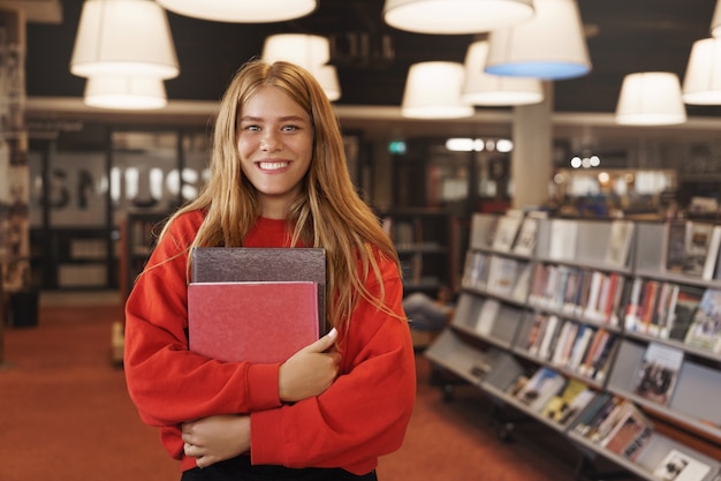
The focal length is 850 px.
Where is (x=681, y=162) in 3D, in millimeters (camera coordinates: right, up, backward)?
(7395, 1806, -19672)

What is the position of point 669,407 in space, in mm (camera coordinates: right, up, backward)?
(1580, -853, -4359)

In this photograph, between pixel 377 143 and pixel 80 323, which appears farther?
pixel 377 143

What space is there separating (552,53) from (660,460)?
216cm

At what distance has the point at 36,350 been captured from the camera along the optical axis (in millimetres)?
9281

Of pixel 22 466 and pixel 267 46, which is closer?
pixel 22 466

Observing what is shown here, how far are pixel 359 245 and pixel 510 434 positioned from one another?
4343mm

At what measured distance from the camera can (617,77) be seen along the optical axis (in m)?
14.4

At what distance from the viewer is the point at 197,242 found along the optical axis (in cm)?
182

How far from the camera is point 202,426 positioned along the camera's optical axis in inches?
66.6

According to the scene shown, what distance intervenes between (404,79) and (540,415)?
9.03 meters

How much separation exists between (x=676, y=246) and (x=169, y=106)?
9.46m

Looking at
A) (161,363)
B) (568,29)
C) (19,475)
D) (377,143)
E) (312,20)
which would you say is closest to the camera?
(161,363)

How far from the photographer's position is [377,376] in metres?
1.71

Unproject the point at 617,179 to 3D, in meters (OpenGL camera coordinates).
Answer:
(5.37, 1.27, -17.80)

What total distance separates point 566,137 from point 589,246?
43.3 feet

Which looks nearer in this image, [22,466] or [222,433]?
[222,433]

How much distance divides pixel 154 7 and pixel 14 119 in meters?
5.83

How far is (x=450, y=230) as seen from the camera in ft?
35.3

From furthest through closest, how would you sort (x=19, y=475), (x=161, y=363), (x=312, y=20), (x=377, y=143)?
1. (x=377, y=143)
2. (x=312, y=20)
3. (x=19, y=475)
4. (x=161, y=363)

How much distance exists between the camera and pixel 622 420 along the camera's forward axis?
4.62 metres

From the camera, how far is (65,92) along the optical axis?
12344 mm

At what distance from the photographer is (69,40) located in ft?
39.5
